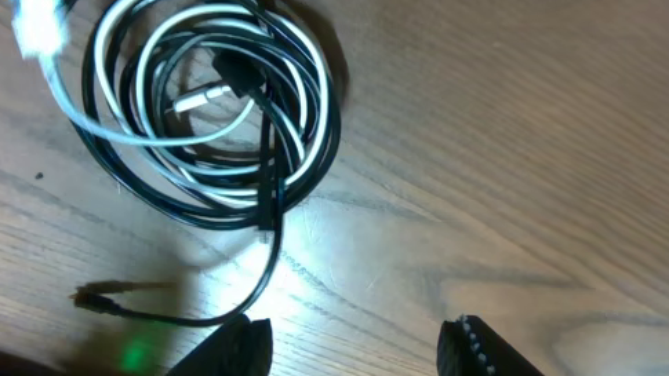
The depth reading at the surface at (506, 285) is twenty-seven centimetres.
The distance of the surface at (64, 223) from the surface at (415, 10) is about twenty-two centimetres.
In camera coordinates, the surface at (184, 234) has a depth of twenty-five centimetres.
